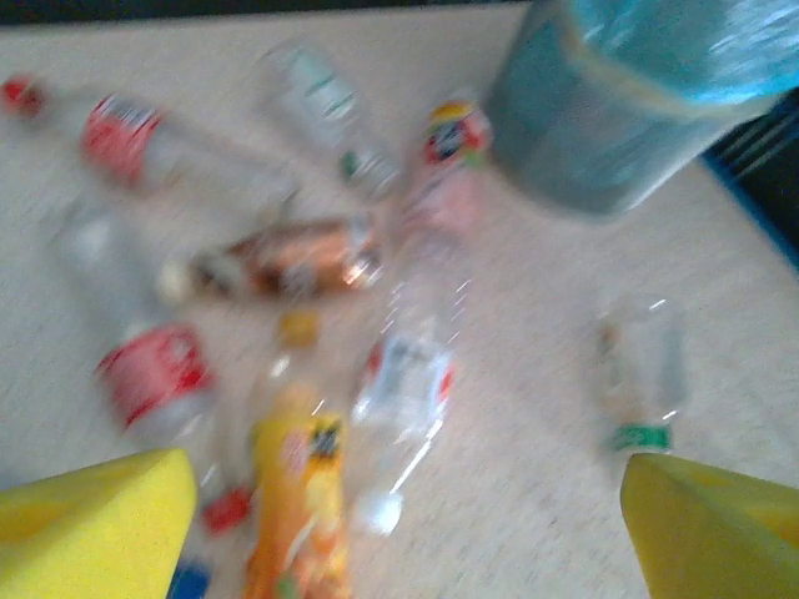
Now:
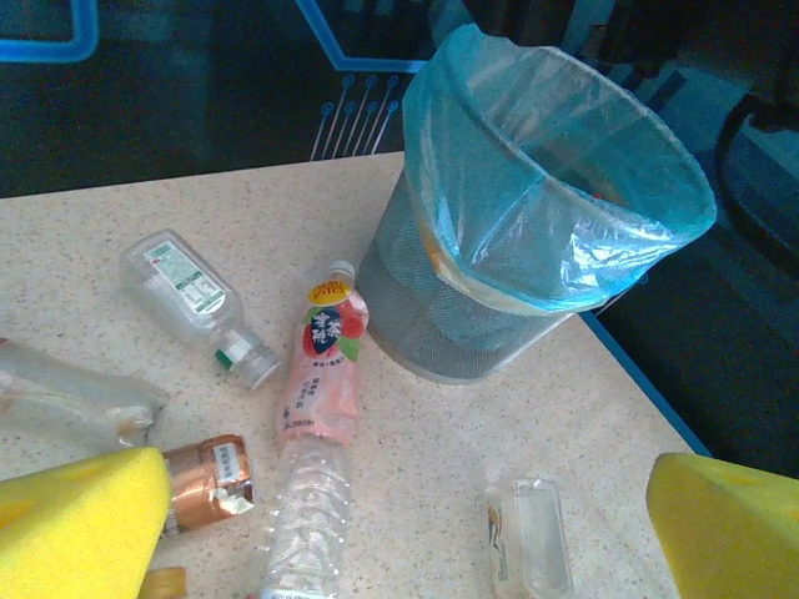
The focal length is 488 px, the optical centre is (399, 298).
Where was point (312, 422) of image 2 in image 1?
[432, 217]
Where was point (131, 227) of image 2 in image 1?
[267, 53]
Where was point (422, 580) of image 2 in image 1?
[531, 380]
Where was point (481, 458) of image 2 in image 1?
[596, 290]
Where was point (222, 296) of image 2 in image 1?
[352, 100]
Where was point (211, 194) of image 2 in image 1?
[338, 29]
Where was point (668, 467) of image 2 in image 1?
on the gripper
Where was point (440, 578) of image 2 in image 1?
[548, 381]
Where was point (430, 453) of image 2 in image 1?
[544, 277]
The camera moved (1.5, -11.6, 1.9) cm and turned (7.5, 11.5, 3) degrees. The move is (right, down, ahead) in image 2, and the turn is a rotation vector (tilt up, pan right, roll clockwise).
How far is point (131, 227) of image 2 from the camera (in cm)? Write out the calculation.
Match in image 1: (267, 53)
Lens distortion: small
Without the rotation = (267, 53) rotated by (-7.5, -11.5, -3) degrees = (154, 123)
Disparity in y = 123 - 227 = -104 px
Pixels from centre = 123 - 298 = -175 px
Depth = (focal length × move down - pixels from centre × move ahead) / disparity = (488 × (-11.6) - (-175) × 1.9) / (-104) = (-5660.8 - (-332.5)) / (-104) = -5328.3 / (-104) = 51.2 cm
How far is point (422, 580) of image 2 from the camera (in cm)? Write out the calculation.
Match in image 1: (531, 380)
Lens distortion: small
Without the rotation = (531, 380) rotated by (-7.5, -11.5, -3) degrees = (438, 439)
Disparity in y = 439 - 580 = -141 px
Pixels from centre = 439 - 298 = 141 px
Depth = (focal length × move down - pixels from centre × move ahead) / disparity = (488 × (-11.6) - 141 × 1.9) / (-141) = (-5660.8 - 267.9) / (-141) = -5928.7 / (-141) = 42.0 cm
